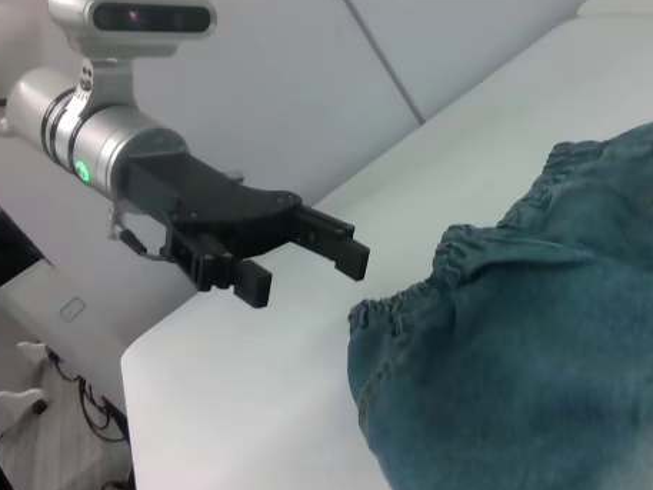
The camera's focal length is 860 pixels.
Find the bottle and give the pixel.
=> I don't see a bottle.
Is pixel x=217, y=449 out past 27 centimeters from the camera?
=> Yep
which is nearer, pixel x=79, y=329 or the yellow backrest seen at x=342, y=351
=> I don't see a yellow backrest.
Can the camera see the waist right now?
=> Yep
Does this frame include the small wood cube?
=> Nope
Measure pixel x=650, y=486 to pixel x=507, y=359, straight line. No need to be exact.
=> 14 centimeters
